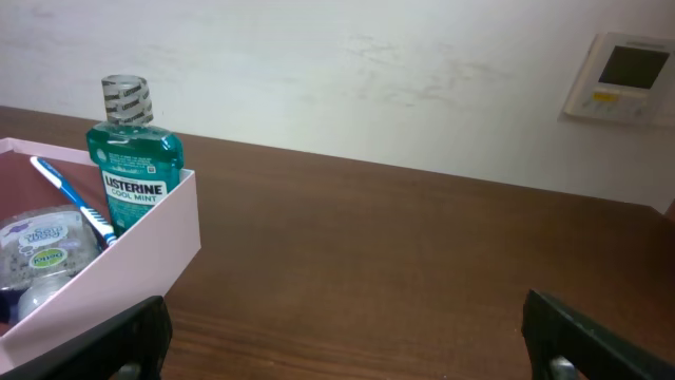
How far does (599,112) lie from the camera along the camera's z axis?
1.727 ft

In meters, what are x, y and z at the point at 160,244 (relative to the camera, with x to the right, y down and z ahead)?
(-0.146, 0.047, 0.287)

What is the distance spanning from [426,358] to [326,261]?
0.461 feet

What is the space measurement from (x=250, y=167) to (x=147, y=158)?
268 millimetres

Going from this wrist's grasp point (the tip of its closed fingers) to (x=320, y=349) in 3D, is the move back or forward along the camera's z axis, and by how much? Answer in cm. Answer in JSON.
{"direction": "forward", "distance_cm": 18.5}

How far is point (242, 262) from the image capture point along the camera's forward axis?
35.8 cm

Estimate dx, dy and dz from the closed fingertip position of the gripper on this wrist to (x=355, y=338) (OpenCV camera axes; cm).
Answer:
(1.9, 9.3, 19.8)

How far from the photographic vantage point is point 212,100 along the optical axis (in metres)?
0.60

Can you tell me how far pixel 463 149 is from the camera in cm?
60.1

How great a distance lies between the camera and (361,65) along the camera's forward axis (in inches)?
21.69

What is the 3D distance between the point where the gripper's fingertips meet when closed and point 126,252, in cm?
20.5

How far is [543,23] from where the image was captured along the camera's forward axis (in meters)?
0.50

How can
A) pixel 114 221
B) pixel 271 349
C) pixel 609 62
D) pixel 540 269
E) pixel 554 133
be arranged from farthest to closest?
1. pixel 554 133
2. pixel 609 62
3. pixel 540 269
4. pixel 114 221
5. pixel 271 349

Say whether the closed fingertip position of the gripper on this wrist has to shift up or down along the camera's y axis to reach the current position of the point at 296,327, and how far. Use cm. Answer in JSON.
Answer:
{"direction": "down", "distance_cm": 8.5}

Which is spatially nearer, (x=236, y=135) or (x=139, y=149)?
(x=139, y=149)

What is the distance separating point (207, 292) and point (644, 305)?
0.47 metres

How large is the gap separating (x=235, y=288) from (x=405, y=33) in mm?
437

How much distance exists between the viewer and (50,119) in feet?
2.00

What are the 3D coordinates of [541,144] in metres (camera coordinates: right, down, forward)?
(0.356, -0.077, 0.584)

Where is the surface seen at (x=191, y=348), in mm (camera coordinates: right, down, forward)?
(-112, 125, 266)

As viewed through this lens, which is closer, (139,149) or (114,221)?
(139,149)

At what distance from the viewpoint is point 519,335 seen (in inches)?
12.52

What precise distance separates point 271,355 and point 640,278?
45.6 centimetres

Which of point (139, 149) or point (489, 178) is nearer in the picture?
point (139, 149)

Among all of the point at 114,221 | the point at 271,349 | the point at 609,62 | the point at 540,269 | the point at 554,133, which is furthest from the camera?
the point at 554,133

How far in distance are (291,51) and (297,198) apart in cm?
24.6

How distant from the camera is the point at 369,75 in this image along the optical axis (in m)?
0.56
